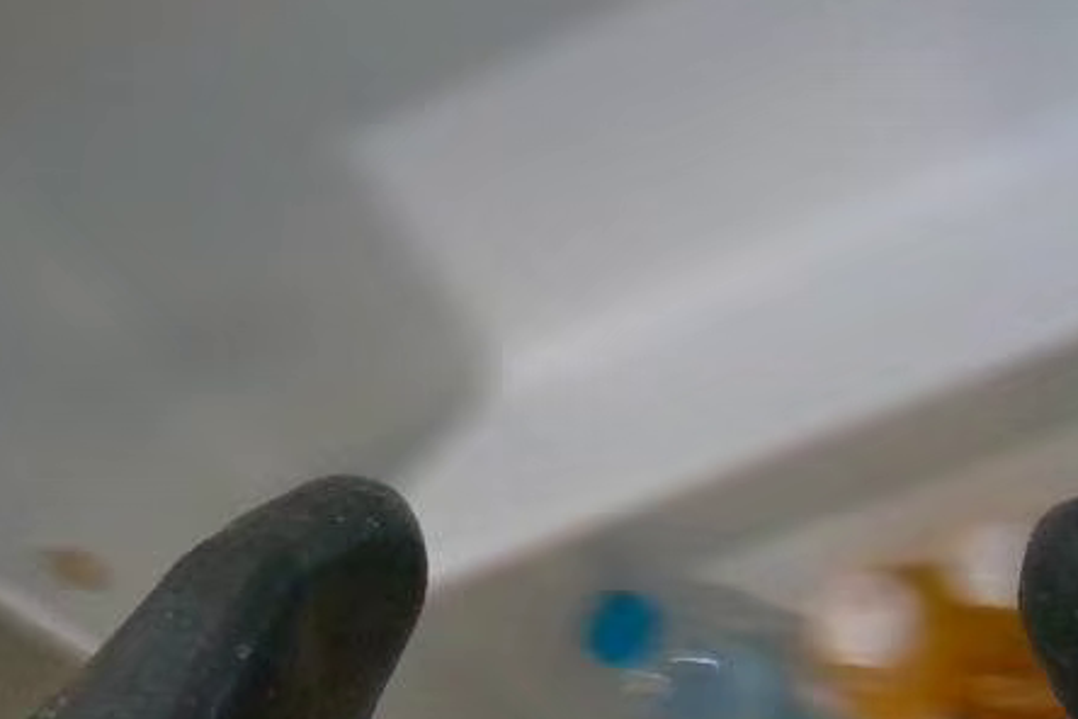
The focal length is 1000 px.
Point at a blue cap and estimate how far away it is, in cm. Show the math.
Location: (622, 632)
Opposite edges: (614, 666), (632, 593)
Size in the image = sqrt((632 - 614)^2 + (666 - 593)^2) = 75 px
True size ≈ 3.1 cm
Distance = focal length * true size / size in the image = 1000 * 3.1 / 75 = 41.3 cm
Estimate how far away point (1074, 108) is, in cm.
29.1
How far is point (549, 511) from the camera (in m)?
0.297
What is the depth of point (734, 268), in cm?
31.6
